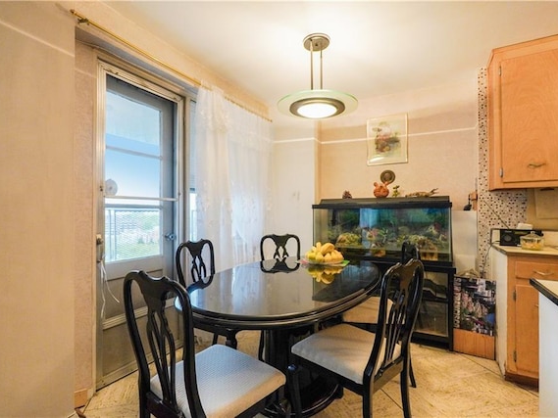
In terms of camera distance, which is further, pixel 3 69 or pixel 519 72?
pixel 519 72

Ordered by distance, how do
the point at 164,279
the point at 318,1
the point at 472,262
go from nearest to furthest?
the point at 164,279, the point at 318,1, the point at 472,262

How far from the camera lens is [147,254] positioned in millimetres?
2317

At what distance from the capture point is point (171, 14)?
1.88 m

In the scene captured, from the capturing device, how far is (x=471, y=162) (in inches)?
116

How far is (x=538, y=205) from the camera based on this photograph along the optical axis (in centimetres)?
248

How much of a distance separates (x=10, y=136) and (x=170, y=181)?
122cm

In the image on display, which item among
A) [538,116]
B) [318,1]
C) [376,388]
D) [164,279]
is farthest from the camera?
[538,116]

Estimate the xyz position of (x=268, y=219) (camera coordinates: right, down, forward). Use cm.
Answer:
(-14, 13, 349)

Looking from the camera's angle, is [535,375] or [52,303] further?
[535,375]

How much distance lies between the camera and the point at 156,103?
2.42m

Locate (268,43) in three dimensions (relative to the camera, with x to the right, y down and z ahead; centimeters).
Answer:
(-9, -129, 222)

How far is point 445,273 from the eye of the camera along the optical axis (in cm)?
256

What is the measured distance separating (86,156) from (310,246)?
2.52 meters

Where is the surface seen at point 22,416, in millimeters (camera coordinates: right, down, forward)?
(-1274, 1030, 1377)

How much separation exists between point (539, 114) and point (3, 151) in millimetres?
3435

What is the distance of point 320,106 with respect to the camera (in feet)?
6.45

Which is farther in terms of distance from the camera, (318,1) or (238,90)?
(238,90)

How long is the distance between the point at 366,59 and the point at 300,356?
94.3 inches

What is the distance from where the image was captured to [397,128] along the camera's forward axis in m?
3.28

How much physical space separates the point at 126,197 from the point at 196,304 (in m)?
1.22

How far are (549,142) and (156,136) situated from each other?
309cm

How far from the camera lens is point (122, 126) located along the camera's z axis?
214 cm
